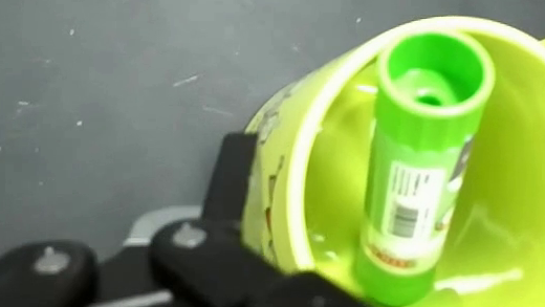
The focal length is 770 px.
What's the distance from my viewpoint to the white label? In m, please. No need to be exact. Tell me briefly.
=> The white label sits about 0.19 m away.
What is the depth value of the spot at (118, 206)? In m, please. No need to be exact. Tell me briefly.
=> Depth: 0.26 m.
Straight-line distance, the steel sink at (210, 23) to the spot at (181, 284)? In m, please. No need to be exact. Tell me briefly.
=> I don't see a steel sink.
